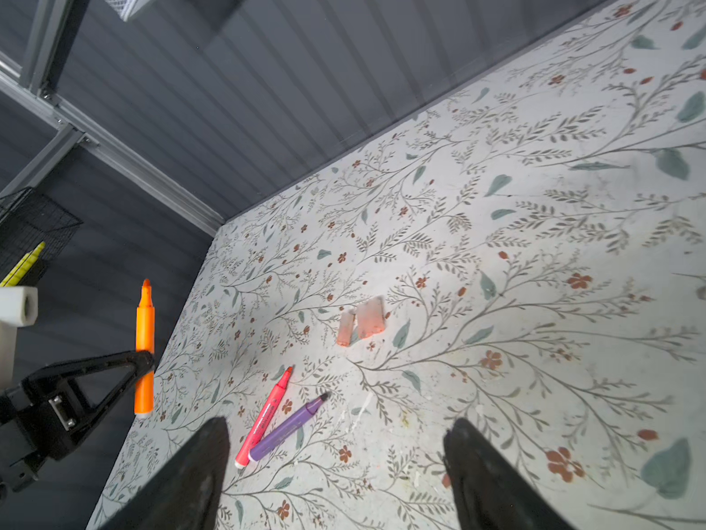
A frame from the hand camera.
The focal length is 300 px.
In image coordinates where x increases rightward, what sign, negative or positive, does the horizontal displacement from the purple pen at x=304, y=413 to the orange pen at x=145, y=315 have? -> negative
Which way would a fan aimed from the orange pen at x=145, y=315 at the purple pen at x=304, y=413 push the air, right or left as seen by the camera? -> right
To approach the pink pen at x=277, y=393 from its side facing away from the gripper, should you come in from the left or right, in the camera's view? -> left
